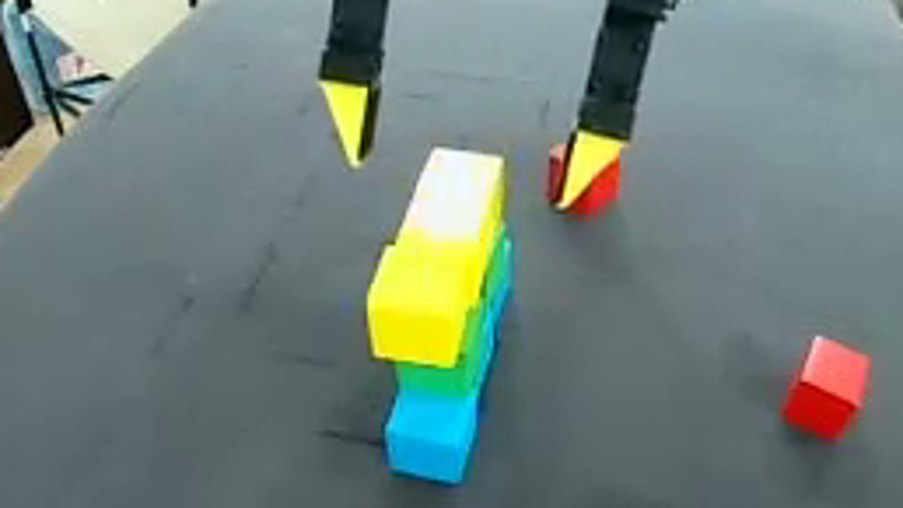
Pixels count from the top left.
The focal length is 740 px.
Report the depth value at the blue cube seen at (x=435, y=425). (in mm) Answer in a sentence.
Relative to the camera, the blue cube seen at (x=435, y=425) sits at a depth of 285 mm.

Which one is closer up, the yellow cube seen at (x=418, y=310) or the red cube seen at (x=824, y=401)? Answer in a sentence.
Weighing the yellow cube seen at (x=418, y=310) against the red cube seen at (x=824, y=401) for camera distance, the nearer is the yellow cube.

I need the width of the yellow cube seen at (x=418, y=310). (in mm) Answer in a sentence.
The real-world width of the yellow cube seen at (x=418, y=310) is close to 33 mm.

